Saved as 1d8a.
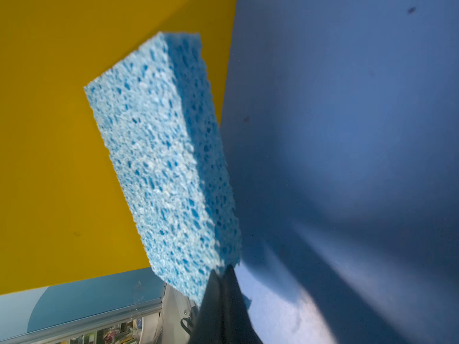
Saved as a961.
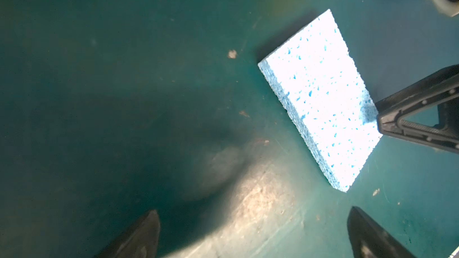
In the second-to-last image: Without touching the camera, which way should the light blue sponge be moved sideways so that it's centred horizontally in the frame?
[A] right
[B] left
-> A
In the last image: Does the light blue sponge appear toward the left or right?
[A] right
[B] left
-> A
